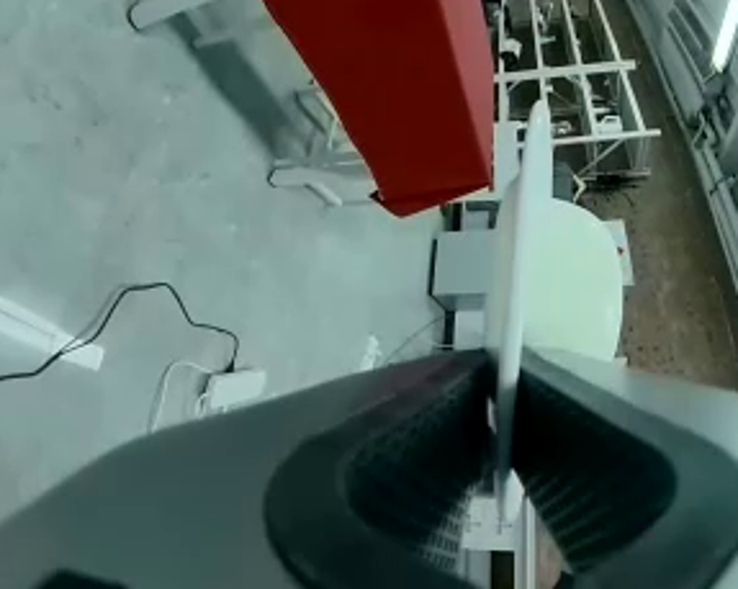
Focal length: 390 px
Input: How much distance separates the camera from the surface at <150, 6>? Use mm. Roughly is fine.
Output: 470 millimetres.
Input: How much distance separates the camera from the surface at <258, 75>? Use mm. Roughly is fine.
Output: 749 millimetres.
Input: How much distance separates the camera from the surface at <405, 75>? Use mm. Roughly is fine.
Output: 452 millimetres.
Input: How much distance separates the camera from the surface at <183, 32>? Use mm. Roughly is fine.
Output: 579 millimetres.
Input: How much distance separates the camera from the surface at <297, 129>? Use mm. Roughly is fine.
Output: 878 millimetres.
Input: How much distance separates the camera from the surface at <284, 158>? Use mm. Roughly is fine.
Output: 858 millimetres.
